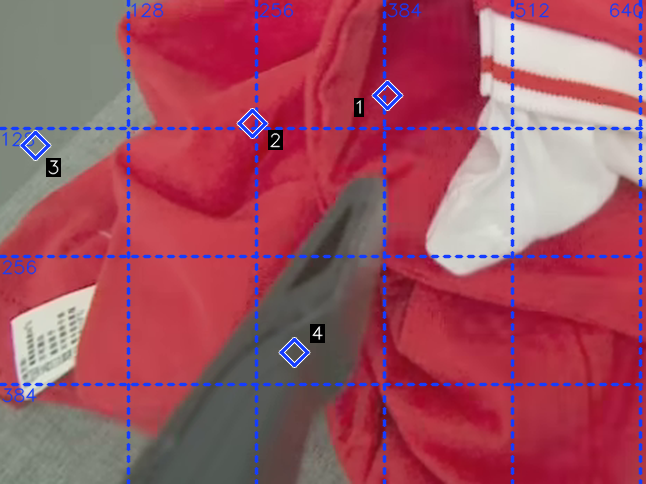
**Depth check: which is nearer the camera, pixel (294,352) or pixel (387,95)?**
pixel (294,352)

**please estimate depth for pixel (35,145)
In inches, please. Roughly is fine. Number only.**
26

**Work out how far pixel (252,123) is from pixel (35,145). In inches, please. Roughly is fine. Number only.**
21

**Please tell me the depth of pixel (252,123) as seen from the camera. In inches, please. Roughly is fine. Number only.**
7

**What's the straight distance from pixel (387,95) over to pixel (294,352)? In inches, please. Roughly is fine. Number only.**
4

